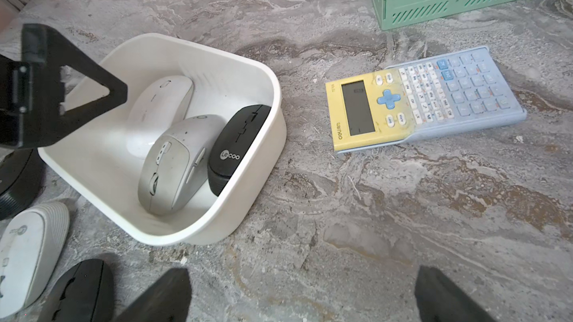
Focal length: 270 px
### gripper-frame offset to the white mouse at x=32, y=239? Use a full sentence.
Go 10.6 inches to the left, 4.8 inches down and 5.0 inches forward.

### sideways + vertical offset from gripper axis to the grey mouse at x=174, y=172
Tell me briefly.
Move 4.9 inches to the left and 2.4 inches down.

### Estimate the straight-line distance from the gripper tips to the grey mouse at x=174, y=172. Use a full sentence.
Measured from the fingertips, the grey mouse at x=174, y=172 is 7.9 inches away.

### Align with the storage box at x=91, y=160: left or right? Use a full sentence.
To grasp the storage box at x=91, y=160, the jaws have to slide left.

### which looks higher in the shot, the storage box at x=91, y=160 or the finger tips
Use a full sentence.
The storage box at x=91, y=160 is higher in the shot.

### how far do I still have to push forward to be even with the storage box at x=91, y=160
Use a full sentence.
Counting only the direction the gripper points, the storage box at x=91, y=160 is ahead of the jaw tips by 7.6 inches.

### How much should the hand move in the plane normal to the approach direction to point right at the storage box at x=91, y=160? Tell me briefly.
Shift 9.6 inches to the left and 3.1 inches down.

